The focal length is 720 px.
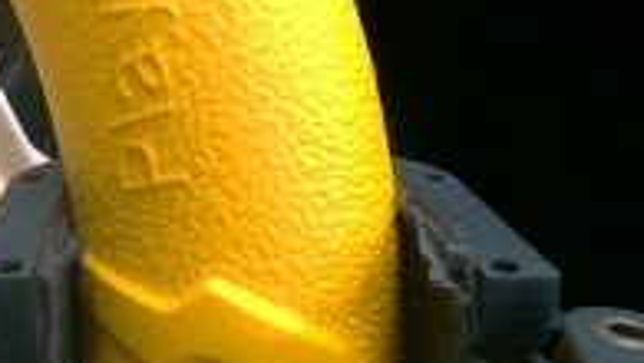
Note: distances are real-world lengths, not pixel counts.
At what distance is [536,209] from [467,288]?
110.1 centimetres

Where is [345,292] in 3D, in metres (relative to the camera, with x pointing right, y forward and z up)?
(0.002, 0.085, -0.013)

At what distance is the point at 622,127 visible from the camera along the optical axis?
107.5 cm

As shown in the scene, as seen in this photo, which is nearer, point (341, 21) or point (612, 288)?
point (341, 21)

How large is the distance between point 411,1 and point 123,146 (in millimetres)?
1119

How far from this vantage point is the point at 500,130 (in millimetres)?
1140

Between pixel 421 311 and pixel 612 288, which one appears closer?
pixel 421 311

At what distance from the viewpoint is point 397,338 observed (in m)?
0.094

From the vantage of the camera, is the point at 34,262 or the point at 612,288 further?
the point at 612,288

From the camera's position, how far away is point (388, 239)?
0.303ft

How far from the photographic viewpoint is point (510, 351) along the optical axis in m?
0.082

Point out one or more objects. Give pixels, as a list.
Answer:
- ring (226,163)

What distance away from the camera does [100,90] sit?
0.081 meters

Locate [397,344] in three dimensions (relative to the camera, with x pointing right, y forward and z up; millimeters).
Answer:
(9, 94, -21)

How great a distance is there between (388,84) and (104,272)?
1.130 metres

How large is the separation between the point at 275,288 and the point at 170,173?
1.8cm

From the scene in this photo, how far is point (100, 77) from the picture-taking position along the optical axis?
0.080 metres

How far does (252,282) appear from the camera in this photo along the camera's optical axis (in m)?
0.080
